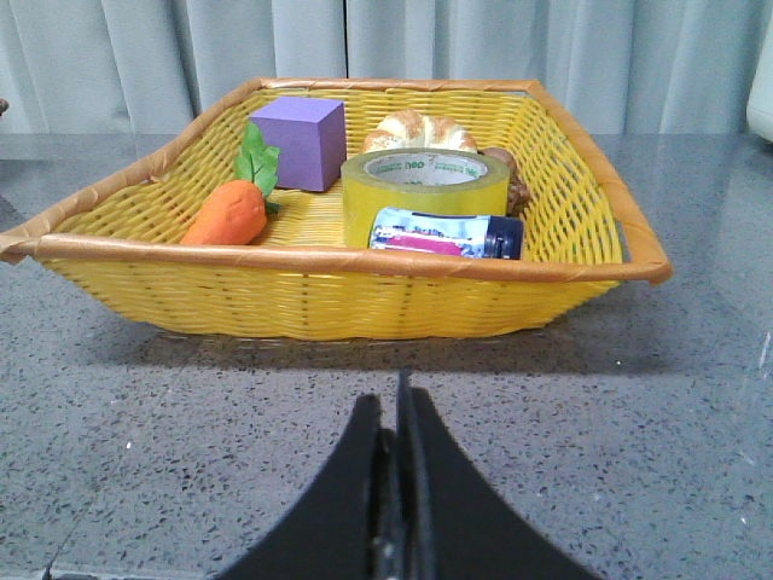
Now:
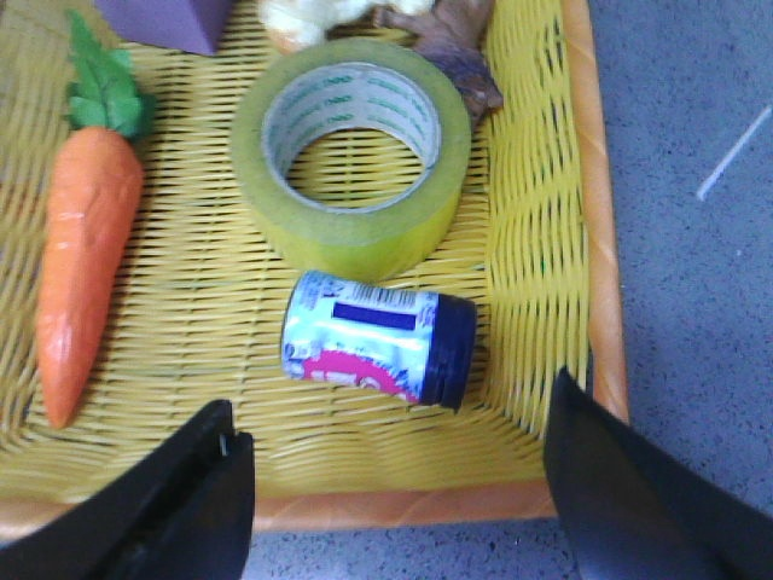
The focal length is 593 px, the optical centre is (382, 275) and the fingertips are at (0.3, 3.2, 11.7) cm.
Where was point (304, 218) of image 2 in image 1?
[391, 184]
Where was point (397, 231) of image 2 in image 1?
[459, 191]
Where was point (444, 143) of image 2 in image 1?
[490, 171]
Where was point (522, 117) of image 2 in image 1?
[546, 190]
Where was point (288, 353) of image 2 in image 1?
[376, 233]
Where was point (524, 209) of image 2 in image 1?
[555, 219]
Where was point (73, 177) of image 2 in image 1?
[224, 191]
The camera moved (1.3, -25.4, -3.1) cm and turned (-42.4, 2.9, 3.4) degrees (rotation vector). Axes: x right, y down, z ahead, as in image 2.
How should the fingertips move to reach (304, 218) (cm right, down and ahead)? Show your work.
Match in image 1: (391, 184)
Lens distortion: small
Without the rotation = (391, 184) rotated by (42.4, -2.9, -3.4) degrees = (328, -460)
Parallax in y = -460 - 218 = -678 px
Pixels from centre = -460 - 275 = -735 px
Depth = (focal length * move down - pixels from centre * move ahead) / parallax = (593 * (-25.4) - (-735) * (-3.1)) / (-678) = (-15062.2 - 2278.5) / (-678) = -17340.7 / (-678) = 25.6 cm
Right of the camera = (x - centre x) * depth / focal length = (304 - 382) * 25.6 / 593 = -3.4 cm
Down from the camera = (y - centre y) * depth / focal length = (218 - 275) * 25.6 / 593 = -2.5 cm
From the fingertips = (right, down, depth) - fingertips = (-3.4, -2.5, 25.6) - (0.3, 3.2, 11.7) = (-3.7, -5.7, 13.9) cm
Is that point where the fingertips would close? no
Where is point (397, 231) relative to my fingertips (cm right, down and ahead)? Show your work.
Match in image 1: (459, 191)
Lens distortion: small
Without the rotation = (459, 191) rotated by (42.4, -2.9, -3.4) degrees = (435, -448)
Parallax in y = -448 - 231 = -679 px
Pixels from centre = -448 - 275 = -723 px
Depth = (focal length * move down - pixels from centre * move ahead) / parallax = (593 * (-25.4) - (-723) * (-3.1)) / (-679) = (-15062.2 - 2241.3) / (-679) = -17303.5 / (-679) = 25.5 cm
Right of the camera = (x - centre x) * depth / focal length = (397 - 382) * 25.5 / 593 = 0.6 cm
Down from the camera = (y - centre y) * depth / focal length = (231 - 275) * 25.5 / 593 = -1.9 cm
From the fingertips = (right, down, depth) - fingertips = (0.6, -1.9, 25.5) - (0.3, 3.2, 11.7) = (0.3, -5.1, 13.8) cm
Is that point where the fingertips would close? no
